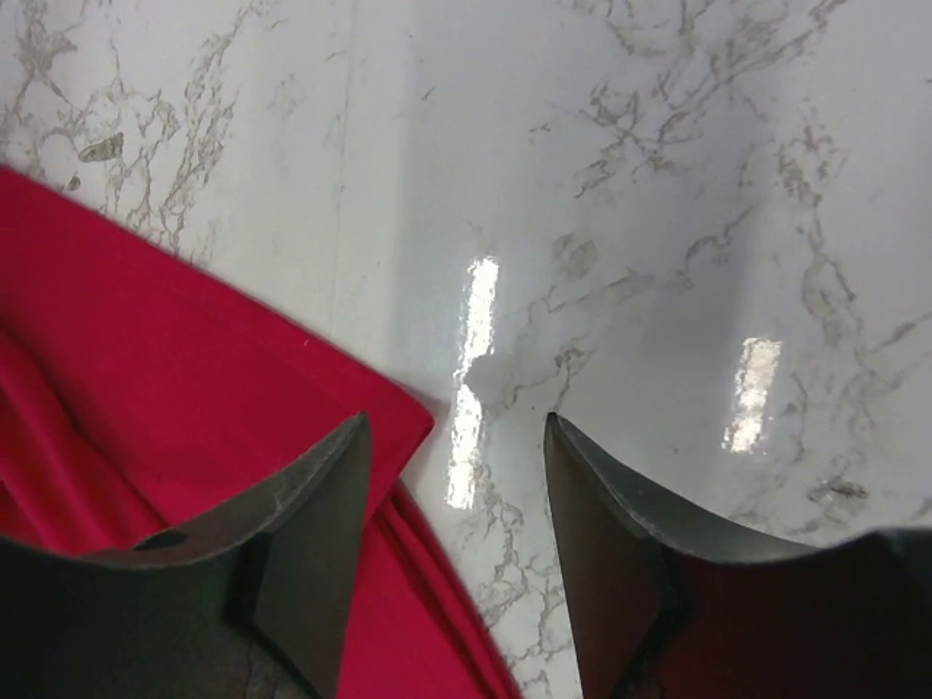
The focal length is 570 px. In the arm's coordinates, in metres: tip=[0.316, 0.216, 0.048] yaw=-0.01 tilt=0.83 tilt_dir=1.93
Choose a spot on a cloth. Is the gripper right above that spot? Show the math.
Cloth: pixel (156, 392)
Where the gripper would land: (496, 405)
Offset right in the picture: about -0.140 m
Offset up in the picture: about -0.003 m
Picture right, in the arm's axes = (cos(yaw), sin(yaw)) = (cos(-0.01), sin(-0.01)) = (1.000, -0.010)
Picture up, in the arm's axes = (-sin(yaw), cos(yaw)) = (0.010, 1.000)
Move = offset right * picture right + offset up * picture up = -0.140 * (1.000, -0.010) + (-0.003) * (0.010, 1.000) = (-0.140, -0.002) m
Target = tip + move = (0.316, 0.216) + (-0.140, -0.002) = (0.176, 0.214) m
Distance to move = sqrt((-0.140)^2 + (-0.002)^2) = 0.140 m
Lined up (within 0.02 m)? 0.140 >= 0.02, so no
